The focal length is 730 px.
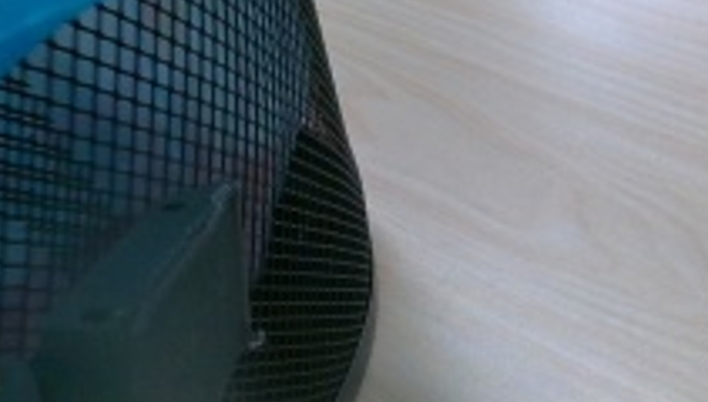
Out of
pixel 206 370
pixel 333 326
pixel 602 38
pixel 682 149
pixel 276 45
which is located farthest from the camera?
pixel 602 38

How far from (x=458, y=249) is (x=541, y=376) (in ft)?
0.167

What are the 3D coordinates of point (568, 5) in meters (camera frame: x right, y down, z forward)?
(0.092, -0.083, 0.300)

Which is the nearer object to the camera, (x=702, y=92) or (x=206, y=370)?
(x=206, y=370)

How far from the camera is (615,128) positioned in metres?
0.248

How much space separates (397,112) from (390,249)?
67mm

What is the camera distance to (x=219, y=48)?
0.137 metres

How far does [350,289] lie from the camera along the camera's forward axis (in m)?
0.200

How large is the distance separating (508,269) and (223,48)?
12.1 centimetres

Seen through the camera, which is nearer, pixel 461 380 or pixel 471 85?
pixel 461 380

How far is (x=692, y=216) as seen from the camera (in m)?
0.216

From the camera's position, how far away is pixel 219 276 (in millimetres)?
90

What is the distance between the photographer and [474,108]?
0.272 meters

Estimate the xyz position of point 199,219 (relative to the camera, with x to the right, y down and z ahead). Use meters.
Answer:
(-0.018, 0.002, 0.088)

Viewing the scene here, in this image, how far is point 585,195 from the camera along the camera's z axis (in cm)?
23.2

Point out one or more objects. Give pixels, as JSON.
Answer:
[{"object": "mesh", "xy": [45, 199]}]

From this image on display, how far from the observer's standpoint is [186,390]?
8.0 cm
